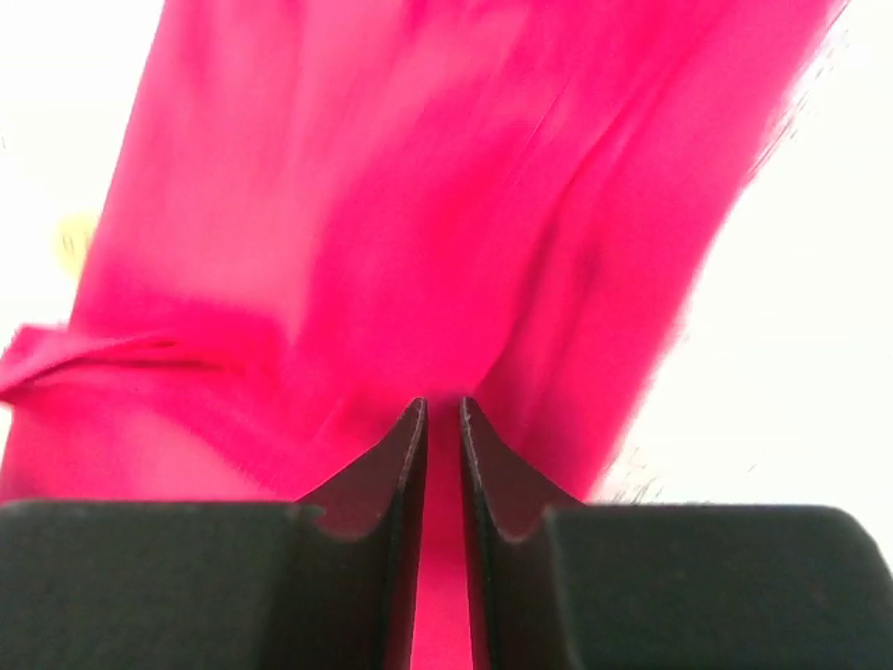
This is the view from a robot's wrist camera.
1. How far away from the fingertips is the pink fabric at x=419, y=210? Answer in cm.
5.8 cm
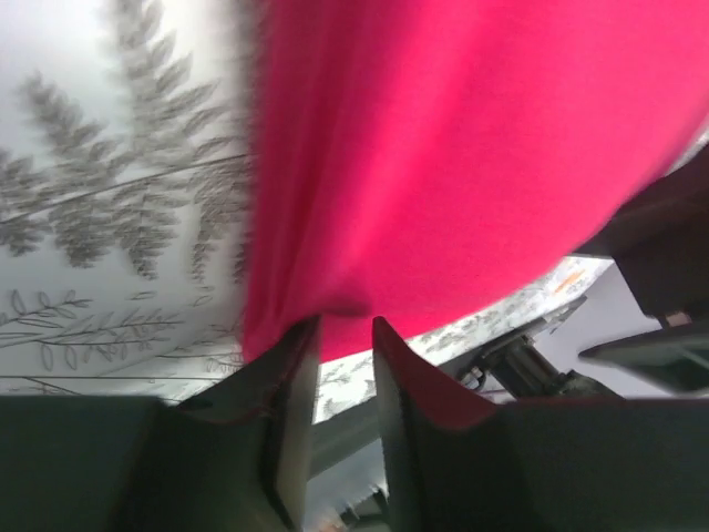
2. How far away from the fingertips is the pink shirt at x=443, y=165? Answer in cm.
6.2 cm
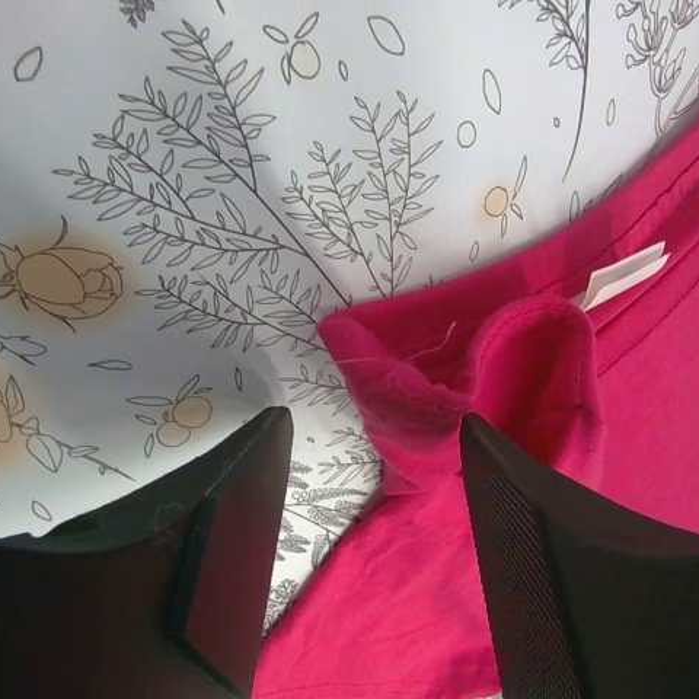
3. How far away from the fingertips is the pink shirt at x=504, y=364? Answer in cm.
4.1 cm
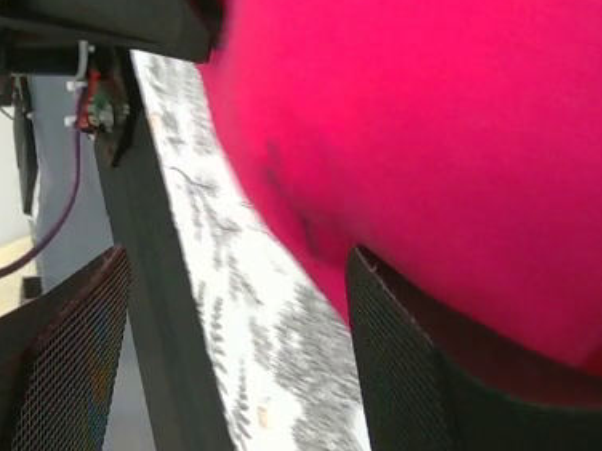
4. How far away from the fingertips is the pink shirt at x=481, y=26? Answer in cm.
7.4 cm
